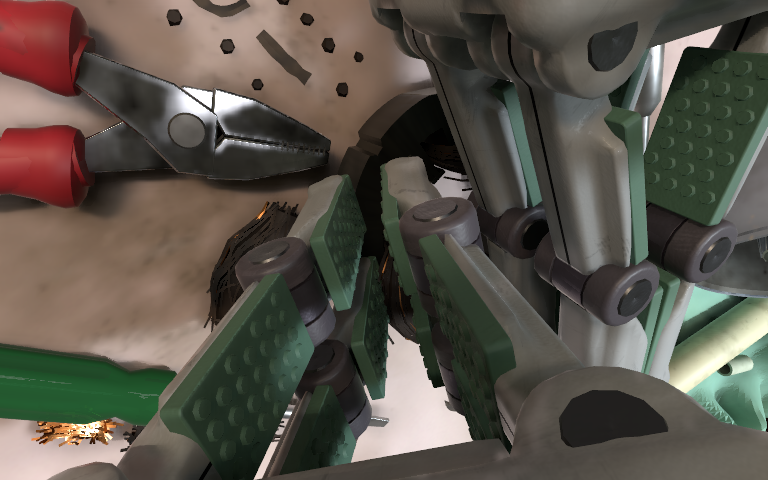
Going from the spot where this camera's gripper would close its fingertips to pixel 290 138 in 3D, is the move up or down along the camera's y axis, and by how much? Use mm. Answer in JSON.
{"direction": "up", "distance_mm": 39}

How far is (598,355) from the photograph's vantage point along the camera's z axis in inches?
4.14

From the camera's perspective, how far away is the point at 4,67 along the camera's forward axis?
10.6 centimetres

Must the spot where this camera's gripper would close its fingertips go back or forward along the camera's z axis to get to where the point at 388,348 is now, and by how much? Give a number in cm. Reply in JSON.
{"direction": "forward", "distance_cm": 6.6}

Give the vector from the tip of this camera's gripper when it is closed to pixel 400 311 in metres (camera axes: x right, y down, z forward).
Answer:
(0.005, 0.017, 0.014)

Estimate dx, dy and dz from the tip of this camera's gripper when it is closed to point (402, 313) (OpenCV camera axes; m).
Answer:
(0.006, 0.018, 0.015)

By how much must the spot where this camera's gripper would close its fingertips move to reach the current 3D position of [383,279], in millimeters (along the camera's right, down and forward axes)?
(-1, 6, 14)

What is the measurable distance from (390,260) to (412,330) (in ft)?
0.086

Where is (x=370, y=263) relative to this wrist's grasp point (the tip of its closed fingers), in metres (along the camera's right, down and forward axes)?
(-0.005, 0.001, 0.013)

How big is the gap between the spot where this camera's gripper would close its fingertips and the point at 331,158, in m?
0.050

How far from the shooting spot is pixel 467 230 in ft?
0.268

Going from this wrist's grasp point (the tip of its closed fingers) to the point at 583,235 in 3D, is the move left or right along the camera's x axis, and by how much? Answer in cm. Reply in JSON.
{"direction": "right", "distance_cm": 3.8}

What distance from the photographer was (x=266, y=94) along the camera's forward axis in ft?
0.467

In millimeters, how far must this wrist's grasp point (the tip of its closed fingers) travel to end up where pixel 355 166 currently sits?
37

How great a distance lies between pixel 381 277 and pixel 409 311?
0.049ft

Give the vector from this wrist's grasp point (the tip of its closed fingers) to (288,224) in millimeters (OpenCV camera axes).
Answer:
(-33, -12, 19)

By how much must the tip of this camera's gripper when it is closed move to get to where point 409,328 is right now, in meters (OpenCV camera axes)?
(0.008, 0.024, 0.019)

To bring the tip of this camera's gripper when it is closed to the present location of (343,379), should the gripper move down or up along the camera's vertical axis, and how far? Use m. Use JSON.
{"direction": "down", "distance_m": 0.026}

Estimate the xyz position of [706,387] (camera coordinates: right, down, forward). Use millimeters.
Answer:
(232, 106, 308)
